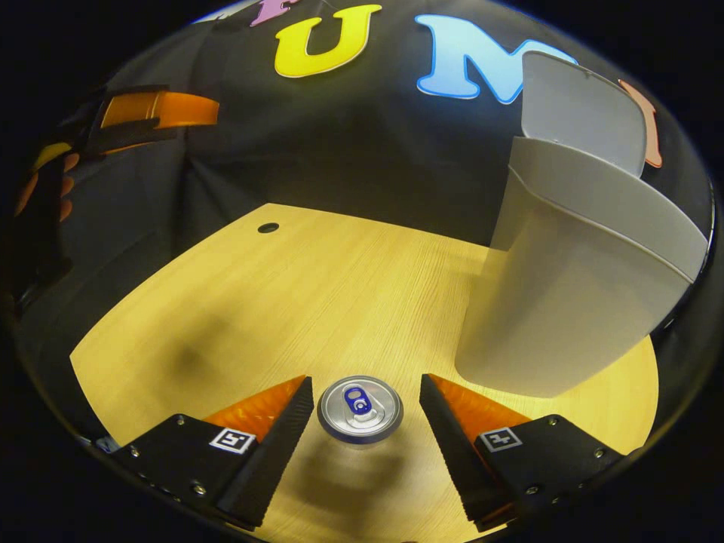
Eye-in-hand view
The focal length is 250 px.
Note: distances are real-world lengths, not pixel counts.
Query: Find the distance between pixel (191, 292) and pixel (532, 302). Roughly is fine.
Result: They're about 507 mm apart.
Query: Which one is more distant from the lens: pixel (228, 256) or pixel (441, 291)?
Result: I'd go with pixel (228, 256).
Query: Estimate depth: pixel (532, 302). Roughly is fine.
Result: Pixel (532, 302) sits about 154 mm away.
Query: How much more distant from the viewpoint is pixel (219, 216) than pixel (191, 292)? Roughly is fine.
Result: I'd say 370 mm.
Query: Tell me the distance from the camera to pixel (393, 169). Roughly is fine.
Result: That's 464 mm.
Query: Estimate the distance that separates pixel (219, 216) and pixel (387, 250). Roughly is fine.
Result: Straight line: 651 mm.
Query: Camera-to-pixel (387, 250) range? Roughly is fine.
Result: Around 482 mm.
